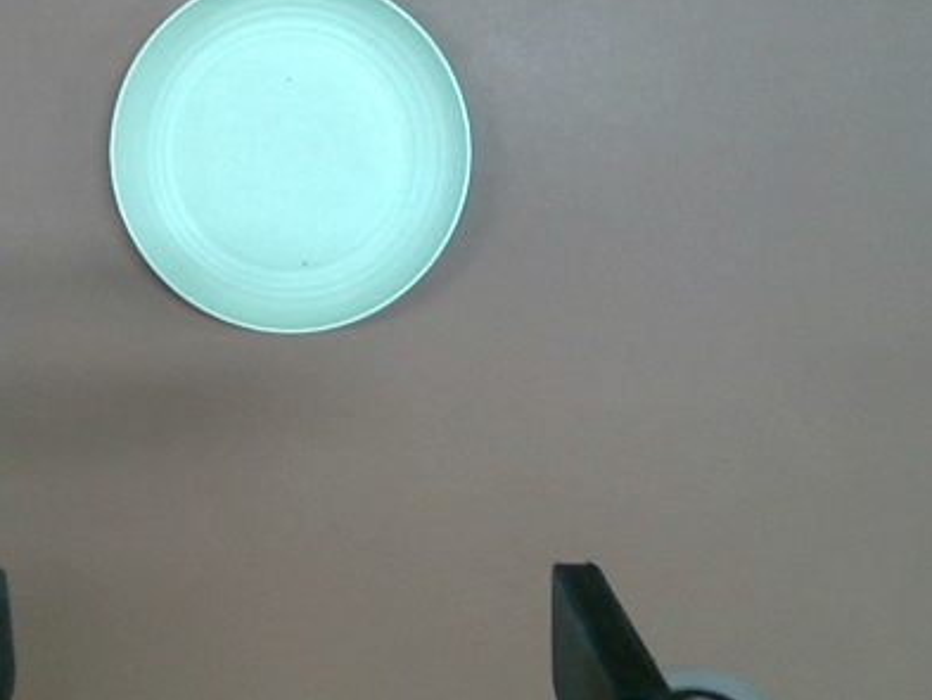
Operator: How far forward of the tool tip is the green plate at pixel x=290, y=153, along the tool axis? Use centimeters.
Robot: 43.6
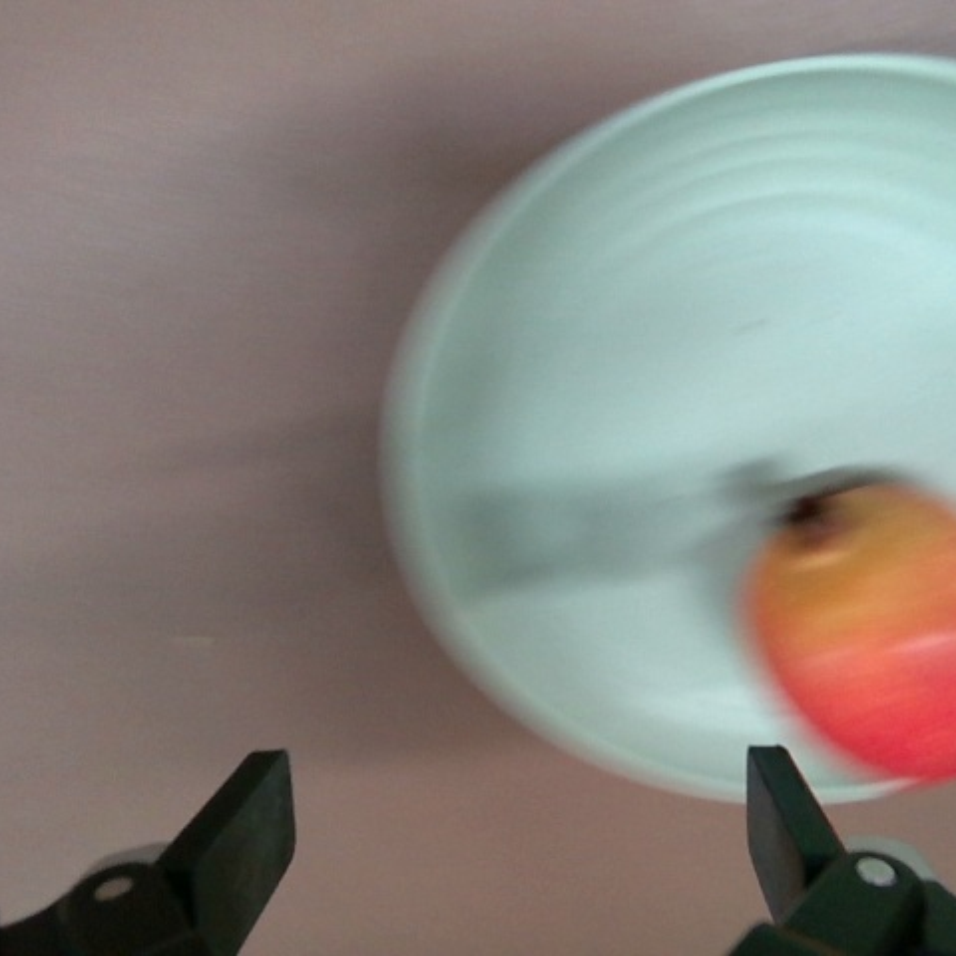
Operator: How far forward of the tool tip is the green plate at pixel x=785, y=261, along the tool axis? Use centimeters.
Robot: 5.2
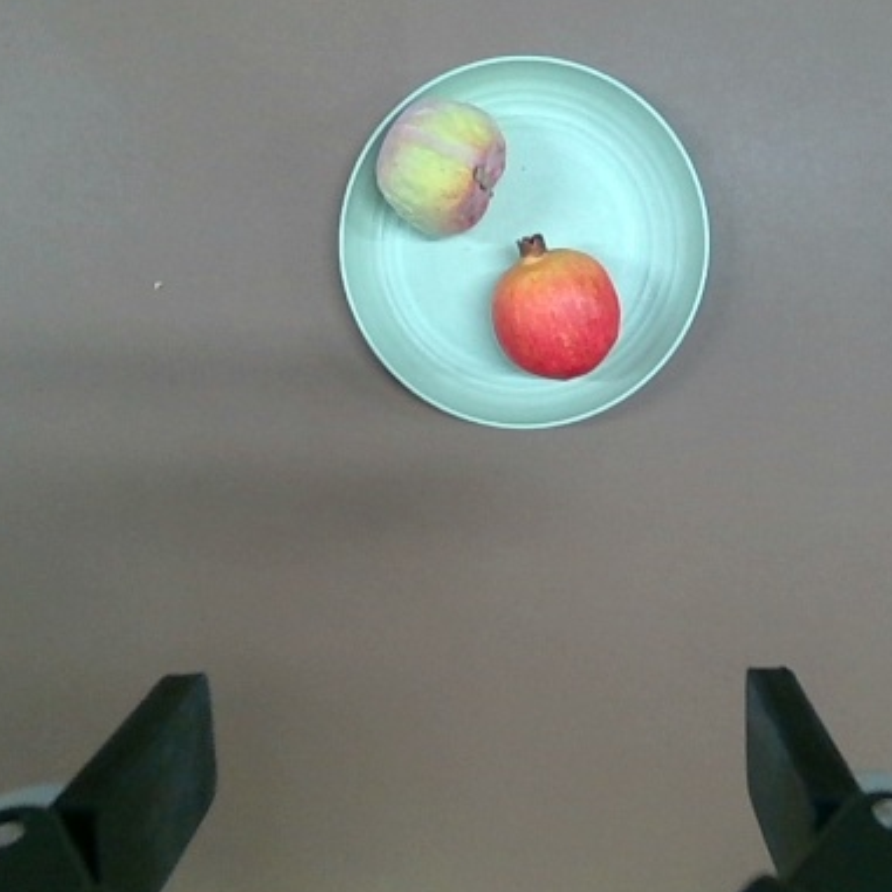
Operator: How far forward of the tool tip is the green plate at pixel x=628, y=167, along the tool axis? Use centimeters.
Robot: 41.5
